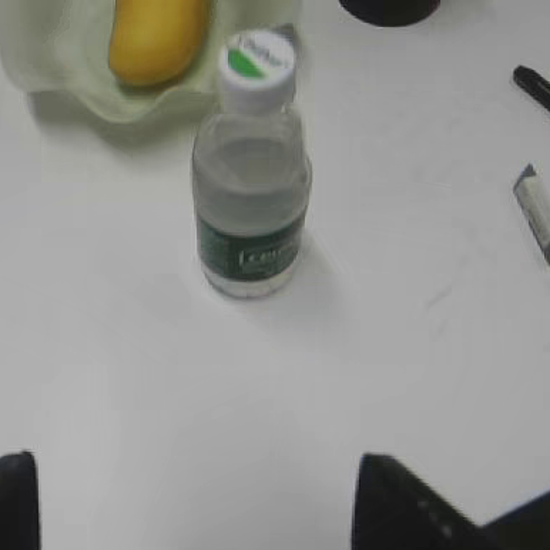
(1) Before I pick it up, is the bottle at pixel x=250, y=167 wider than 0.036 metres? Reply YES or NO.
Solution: YES
